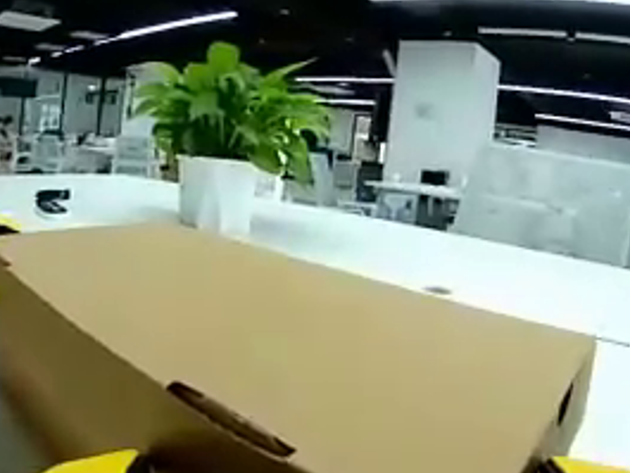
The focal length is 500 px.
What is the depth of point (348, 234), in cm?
102.9
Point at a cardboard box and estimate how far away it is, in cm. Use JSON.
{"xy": [343, 431], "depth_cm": 10.6}
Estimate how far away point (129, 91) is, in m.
5.212
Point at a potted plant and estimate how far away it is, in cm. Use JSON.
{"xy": [231, 120], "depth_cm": 82.2}
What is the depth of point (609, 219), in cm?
107.3
